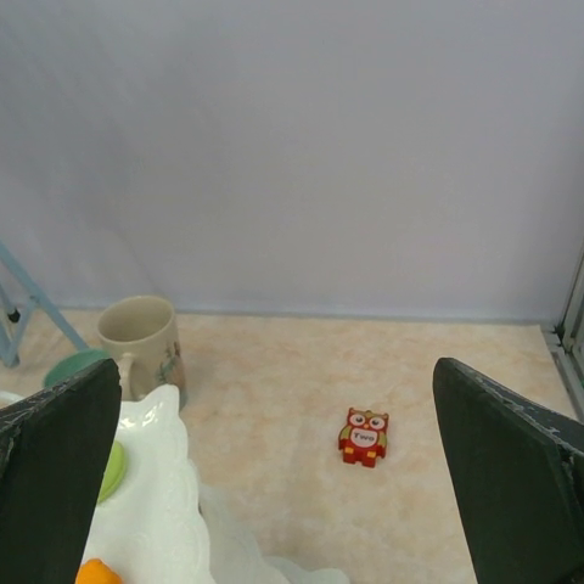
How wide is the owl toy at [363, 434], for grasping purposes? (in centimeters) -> 5.4 cm
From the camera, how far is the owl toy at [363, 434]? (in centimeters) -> 60.8 cm
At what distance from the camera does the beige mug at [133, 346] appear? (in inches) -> 22.9 in
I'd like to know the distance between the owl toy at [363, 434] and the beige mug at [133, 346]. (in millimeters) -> 280 mm
